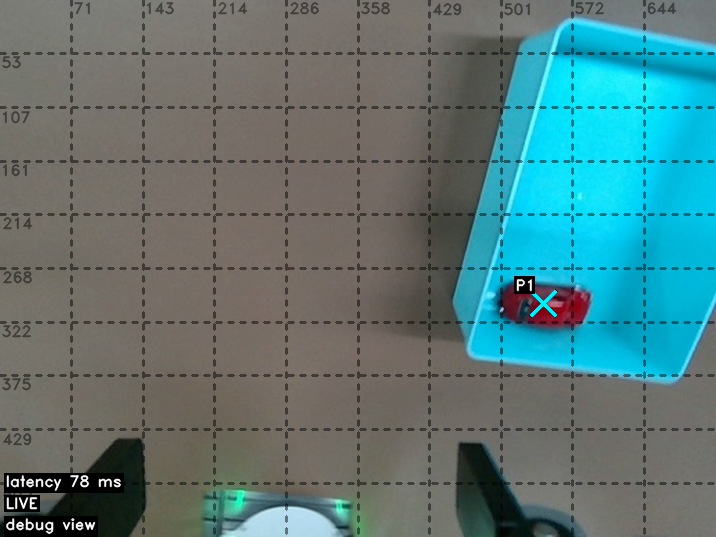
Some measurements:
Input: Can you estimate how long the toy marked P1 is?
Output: My estimate is 97 millimetres.
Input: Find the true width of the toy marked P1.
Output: My estimate is 49 millimetres.
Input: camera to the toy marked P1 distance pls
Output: I'd say 574 millimetres.
